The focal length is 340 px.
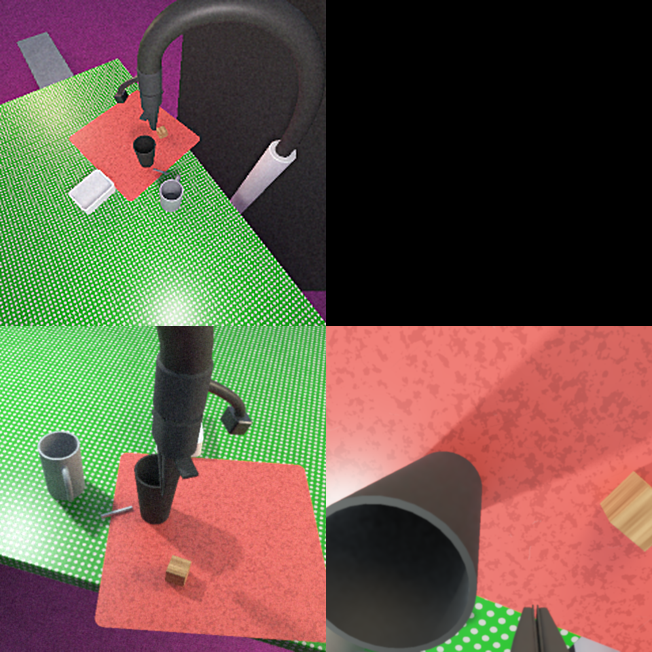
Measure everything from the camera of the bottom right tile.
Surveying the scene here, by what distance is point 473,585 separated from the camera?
0.128 meters

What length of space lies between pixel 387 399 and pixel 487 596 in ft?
0.507

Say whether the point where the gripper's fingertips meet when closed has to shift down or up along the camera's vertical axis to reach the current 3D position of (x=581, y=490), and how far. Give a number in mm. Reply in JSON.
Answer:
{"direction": "up", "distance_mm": 45}

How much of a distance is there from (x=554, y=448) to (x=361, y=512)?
0.387 ft

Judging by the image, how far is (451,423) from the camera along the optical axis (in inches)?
8.48

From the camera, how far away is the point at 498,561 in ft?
0.808

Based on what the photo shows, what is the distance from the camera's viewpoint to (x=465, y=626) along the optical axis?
27.0cm

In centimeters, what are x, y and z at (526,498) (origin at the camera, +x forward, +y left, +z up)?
(22.7, -2.5, -0.6)

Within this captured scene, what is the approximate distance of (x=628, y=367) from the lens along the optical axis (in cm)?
19.4

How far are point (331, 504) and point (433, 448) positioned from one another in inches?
4.20

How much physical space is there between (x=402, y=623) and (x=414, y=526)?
7.2 centimetres

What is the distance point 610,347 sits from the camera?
191 mm

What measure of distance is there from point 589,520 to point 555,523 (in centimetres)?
2.3

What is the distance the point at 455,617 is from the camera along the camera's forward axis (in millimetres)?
139

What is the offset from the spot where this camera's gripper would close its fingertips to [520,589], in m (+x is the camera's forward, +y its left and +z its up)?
(0.132, -0.007, -0.028)

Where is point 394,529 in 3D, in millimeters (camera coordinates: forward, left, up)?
(200, 54, -23)

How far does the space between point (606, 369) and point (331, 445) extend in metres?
0.178

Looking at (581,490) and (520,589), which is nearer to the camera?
(581,490)

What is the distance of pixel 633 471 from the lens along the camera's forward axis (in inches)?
8.39

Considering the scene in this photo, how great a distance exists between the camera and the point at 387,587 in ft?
0.557

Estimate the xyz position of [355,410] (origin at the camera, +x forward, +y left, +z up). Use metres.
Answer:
(0.219, 0.083, 0.049)
